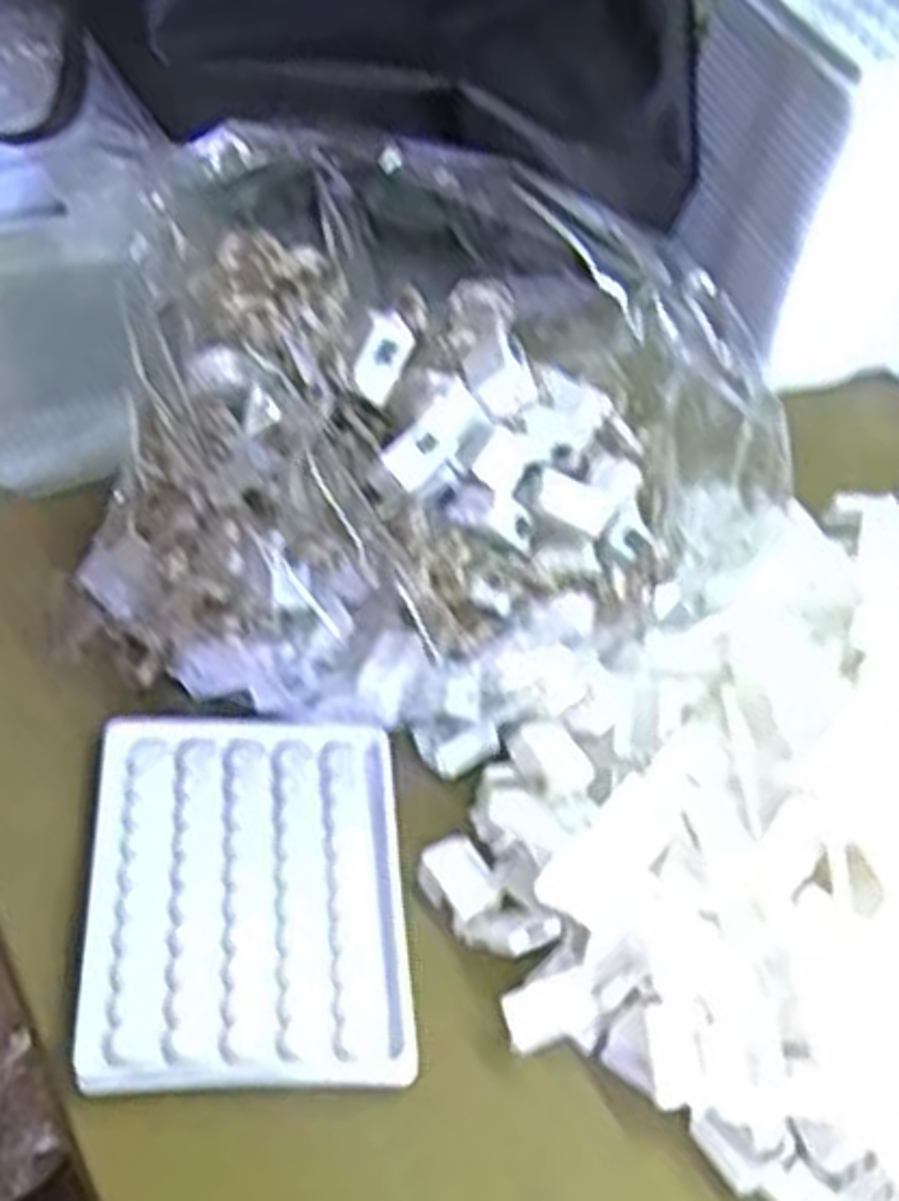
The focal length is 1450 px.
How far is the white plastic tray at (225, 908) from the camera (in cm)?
44.4
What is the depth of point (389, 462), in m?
0.427
